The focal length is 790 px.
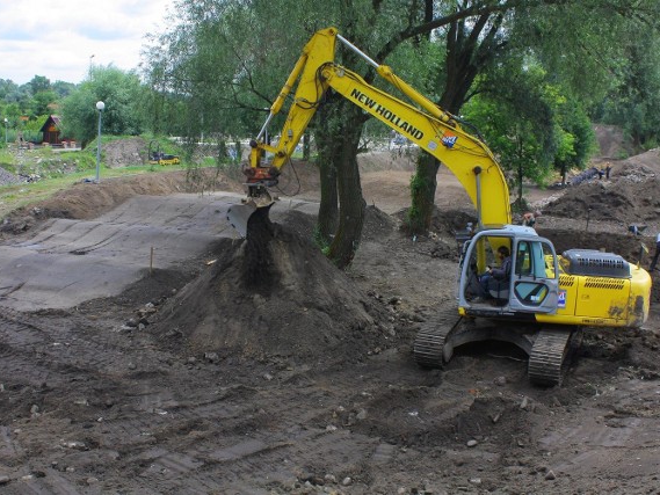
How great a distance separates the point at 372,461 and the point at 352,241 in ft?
30.9

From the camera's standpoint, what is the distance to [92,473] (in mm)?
8253

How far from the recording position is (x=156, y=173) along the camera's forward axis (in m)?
29.9

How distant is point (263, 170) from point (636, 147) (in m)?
49.7

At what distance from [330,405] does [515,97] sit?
14.4m

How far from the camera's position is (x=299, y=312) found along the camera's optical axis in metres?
13.2

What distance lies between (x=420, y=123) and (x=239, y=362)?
15.9ft

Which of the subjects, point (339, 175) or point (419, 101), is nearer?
point (419, 101)

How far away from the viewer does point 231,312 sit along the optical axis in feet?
43.3

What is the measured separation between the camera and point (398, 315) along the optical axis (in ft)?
50.3

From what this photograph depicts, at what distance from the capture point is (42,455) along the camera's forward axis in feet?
28.3

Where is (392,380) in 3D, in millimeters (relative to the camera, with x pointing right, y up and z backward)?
(937, -1996, -11802)

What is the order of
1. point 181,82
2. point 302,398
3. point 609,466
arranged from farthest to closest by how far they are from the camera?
point 181,82, point 302,398, point 609,466

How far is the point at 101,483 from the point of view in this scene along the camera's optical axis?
800cm

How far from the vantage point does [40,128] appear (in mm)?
67186

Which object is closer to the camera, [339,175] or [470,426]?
[470,426]

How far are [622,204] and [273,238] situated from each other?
798 inches

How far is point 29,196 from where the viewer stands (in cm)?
2522

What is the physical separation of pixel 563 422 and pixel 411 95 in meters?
5.74

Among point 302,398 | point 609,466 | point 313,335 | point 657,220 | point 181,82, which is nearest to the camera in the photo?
point 609,466

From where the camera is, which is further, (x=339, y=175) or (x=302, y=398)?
(x=339, y=175)

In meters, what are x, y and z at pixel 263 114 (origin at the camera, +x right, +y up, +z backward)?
(-1.46, 2.95, -17.45)

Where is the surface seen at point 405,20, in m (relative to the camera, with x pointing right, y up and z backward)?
(1.61, 4.86, -16.85)
